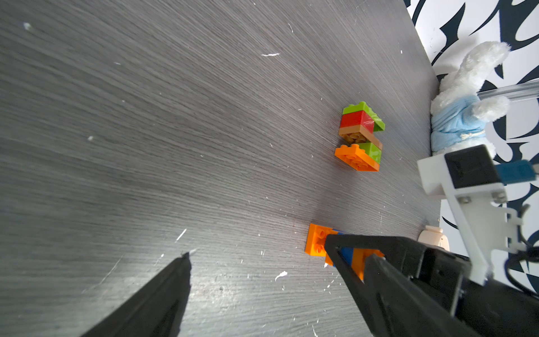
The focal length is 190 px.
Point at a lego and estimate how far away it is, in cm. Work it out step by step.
Position in the image: (356, 135)
Endpoints: (339, 130), (378, 139)
Span in pixels = √((378 - 339)² + (139 - 130)²) = 40 px
True span ≈ 5.5 cm
Depth = focal length · true span / span in pixels = 190 · 5.5 / 40 = 26.1 cm
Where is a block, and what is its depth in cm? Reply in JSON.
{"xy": [352, 155], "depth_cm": 24.3}
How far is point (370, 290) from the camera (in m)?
0.092
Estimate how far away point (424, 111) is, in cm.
49.7
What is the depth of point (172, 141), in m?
0.138
